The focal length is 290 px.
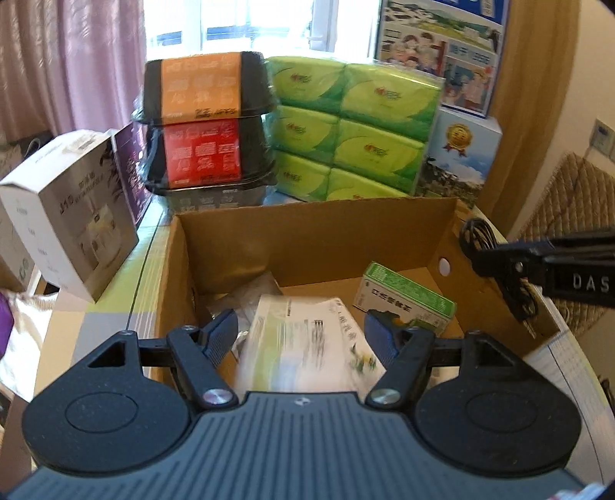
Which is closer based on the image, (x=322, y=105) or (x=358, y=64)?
(x=358, y=64)

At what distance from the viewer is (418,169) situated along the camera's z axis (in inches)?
14.50

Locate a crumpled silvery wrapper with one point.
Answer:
[250,296]

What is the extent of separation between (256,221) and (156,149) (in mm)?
199

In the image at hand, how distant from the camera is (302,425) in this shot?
2.04 inches

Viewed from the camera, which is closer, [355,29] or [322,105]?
[322,105]

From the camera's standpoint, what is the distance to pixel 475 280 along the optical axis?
30.3 cm

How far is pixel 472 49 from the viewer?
1.078ft

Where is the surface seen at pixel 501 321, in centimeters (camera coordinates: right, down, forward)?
(22.5, 8.7, 25.9)

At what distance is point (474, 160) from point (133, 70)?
1252 mm

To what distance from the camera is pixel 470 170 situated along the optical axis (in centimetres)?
43.2

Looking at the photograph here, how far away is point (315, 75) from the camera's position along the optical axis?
1.183ft

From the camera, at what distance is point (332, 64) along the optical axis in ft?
1.114

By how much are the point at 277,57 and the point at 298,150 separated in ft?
0.520

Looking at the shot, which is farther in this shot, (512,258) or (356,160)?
(356,160)

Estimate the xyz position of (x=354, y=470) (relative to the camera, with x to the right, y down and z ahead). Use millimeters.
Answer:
(9, 40, 39)

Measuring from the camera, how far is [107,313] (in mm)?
303

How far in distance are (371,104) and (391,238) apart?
182 millimetres

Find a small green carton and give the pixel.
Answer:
[404,300]
